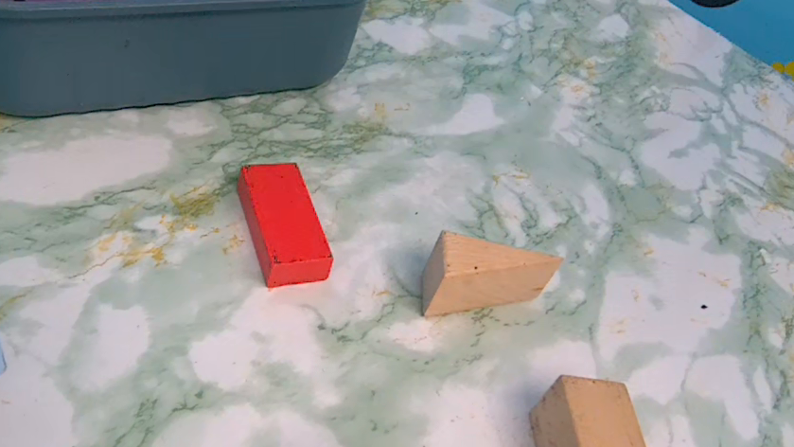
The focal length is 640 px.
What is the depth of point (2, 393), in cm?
23.1
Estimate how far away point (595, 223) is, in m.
0.364
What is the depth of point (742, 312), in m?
0.342
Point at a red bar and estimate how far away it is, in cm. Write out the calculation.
Position in the image: (272, 186)
Opposite edges: (266, 165), (303, 283)
Span in pixels = sqrt((303 - 266)**2 + (283 - 165)**2) = 124 px
Real span ~ 6.1 cm
Distance from the camera = focal length * real span / span in pixels = 640 * 6.1 / 124 = 31.5 cm
